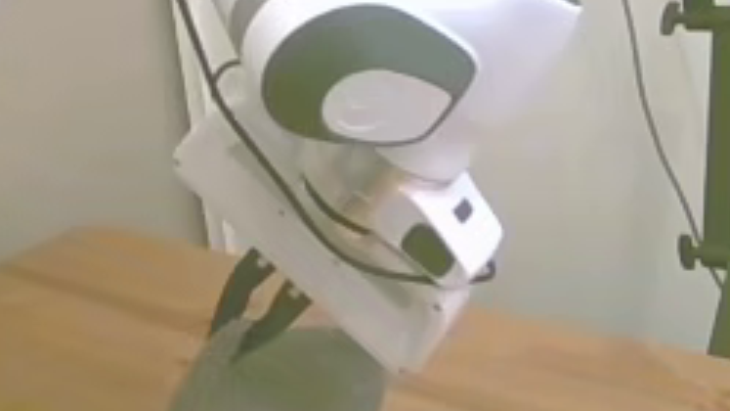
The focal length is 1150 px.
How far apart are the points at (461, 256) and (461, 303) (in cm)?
4.0
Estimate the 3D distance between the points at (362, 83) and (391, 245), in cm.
14.7
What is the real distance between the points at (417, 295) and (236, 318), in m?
0.136
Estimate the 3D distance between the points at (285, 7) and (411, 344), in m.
0.245
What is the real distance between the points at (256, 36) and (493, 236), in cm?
21.2
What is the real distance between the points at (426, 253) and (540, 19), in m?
0.149
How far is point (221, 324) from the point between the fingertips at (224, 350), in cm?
2.9
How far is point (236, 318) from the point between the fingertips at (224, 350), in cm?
3.9
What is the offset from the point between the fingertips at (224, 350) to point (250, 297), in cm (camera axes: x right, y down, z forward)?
1.8, -4.2, -3.8
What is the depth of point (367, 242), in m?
0.671
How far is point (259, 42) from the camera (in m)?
0.546
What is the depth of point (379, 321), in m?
0.683
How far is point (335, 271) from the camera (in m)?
0.688
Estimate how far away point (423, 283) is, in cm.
65.1
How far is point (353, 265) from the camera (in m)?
0.681
